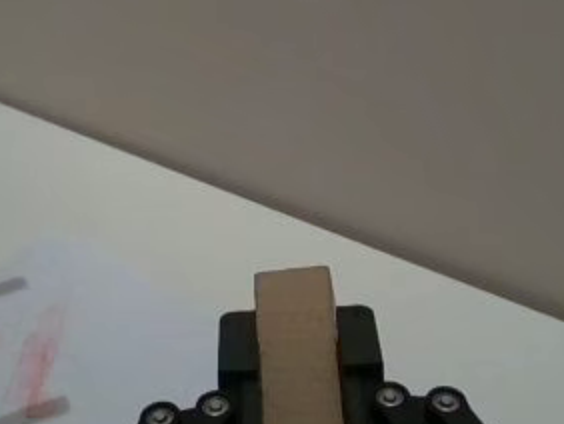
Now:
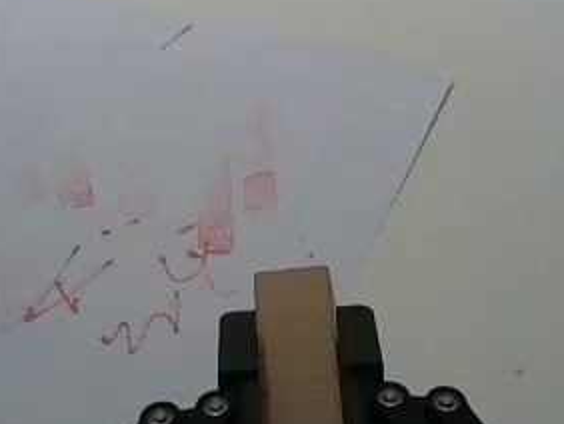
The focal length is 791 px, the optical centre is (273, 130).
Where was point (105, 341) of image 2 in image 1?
out of view
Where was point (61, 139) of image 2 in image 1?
out of view
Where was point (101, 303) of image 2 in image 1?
out of view
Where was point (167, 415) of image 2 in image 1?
on the gripper
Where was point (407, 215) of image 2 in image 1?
out of view
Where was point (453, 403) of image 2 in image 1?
on the gripper
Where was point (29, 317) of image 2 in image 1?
out of view
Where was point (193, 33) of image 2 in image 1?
hidden
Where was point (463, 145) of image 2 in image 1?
out of view
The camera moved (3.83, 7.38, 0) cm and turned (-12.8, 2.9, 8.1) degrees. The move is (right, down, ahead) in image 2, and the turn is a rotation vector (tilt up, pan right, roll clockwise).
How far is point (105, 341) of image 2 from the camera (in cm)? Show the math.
Same point in image 1: out of view, so can't triangulate
Estimated depth ~ 26.0 cm
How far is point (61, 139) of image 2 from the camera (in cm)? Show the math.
Same point in image 1: out of view, so can't triangulate
Estimated depth ~ 33.5 cm
